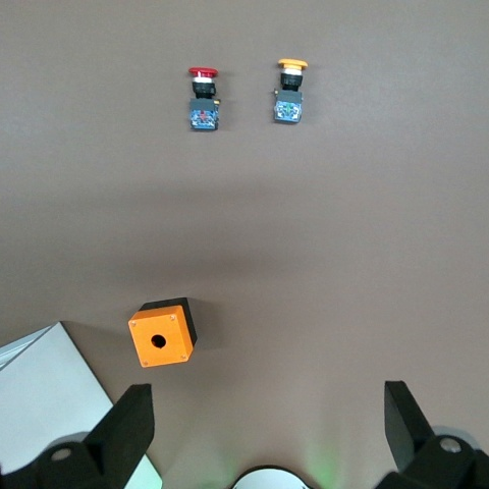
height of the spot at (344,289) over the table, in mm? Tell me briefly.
It's 0 mm up.

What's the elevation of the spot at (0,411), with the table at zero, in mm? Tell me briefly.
Its height is 181 mm.

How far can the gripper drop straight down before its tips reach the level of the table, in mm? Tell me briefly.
The tips are 436 mm up.

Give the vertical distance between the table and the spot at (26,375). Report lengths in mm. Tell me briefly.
Its height is 121 mm.

